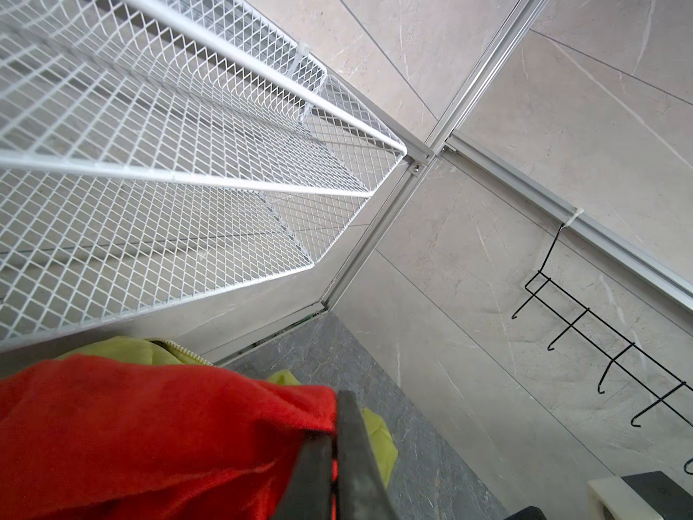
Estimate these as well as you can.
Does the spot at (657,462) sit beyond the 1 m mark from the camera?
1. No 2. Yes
1
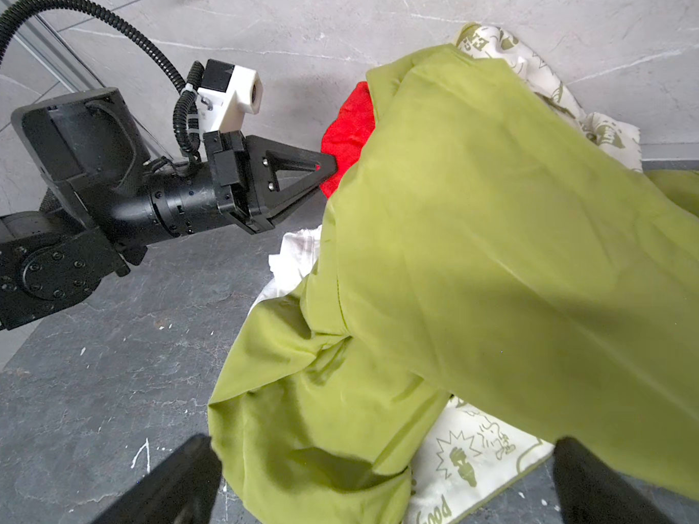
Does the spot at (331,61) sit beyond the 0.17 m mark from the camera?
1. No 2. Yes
2
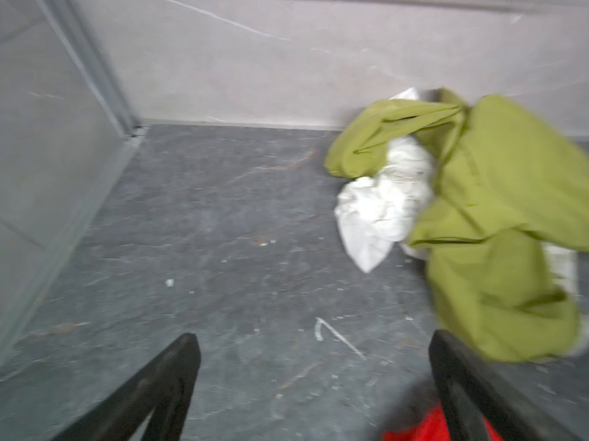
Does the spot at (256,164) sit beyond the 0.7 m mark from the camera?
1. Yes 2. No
2
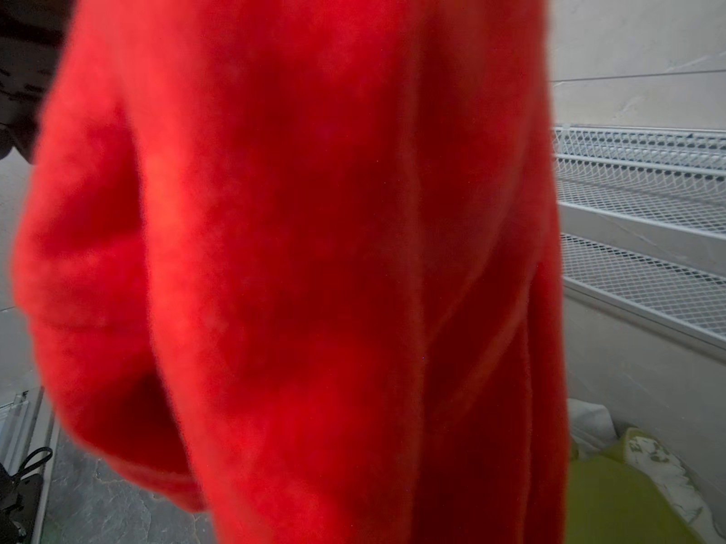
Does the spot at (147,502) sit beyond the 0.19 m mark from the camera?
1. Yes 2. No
1
